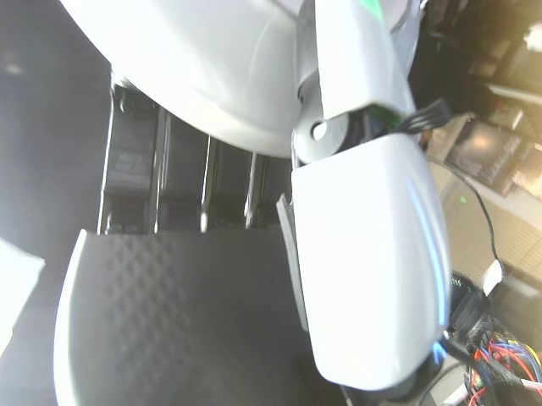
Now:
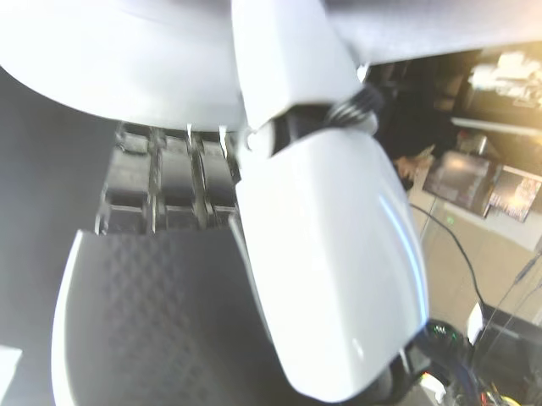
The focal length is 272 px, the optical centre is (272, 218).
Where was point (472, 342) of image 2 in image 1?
[488, 295]
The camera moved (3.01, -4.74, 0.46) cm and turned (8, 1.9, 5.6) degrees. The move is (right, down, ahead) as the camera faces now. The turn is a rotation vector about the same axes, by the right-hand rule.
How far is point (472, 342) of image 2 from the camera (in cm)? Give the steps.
In image 1: (488, 295)
Lens distortion: too large to triangulate
Depth by eye ≈ 40.9 cm
